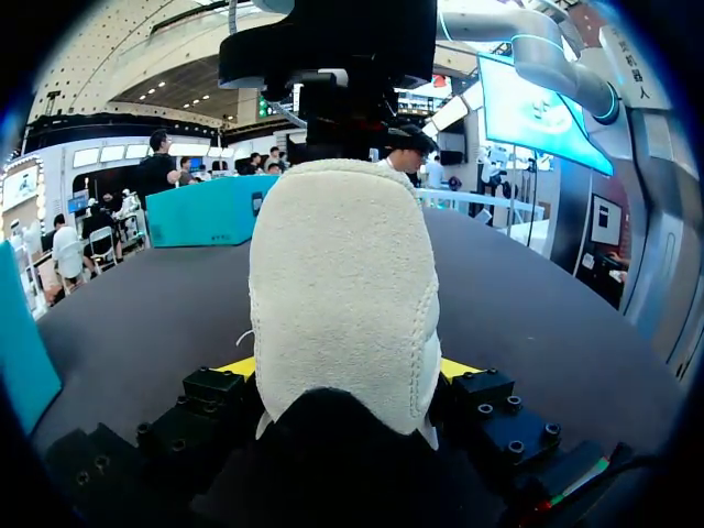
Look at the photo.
**Question:** Given the spot at x=184, y=142 and the spot at x=199, y=290, return the one farther from the camera. Format: JSON
**Answer:** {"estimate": "spot at x=184, y=142"}

**Question:** Camera distance of the spot at x=483, y=364 in millimetres? Format: JSON
**Answer:** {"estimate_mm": 141}

**Question:** Which object has the greater depth, the spot at x=217, y=127 or the spot at x=504, y=176? Format: JSON
**Answer:** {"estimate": "spot at x=217, y=127"}

**Question:** What's the depth to the spot at x=516, y=119 in millimetres? Format: JSON
**Answer:** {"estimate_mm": 899}

**Question:** Estimate how far from the lens the spot at x=526, y=365 is. Measure in millimetres. Format: JSON
**Answer:** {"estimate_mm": 130}

**Question:** Tell me how far it is between the spot at x=526, y=365 and the spot at x=483, y=364. Measure in millimetres. Format: JSON
**Answer:** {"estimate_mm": 40}

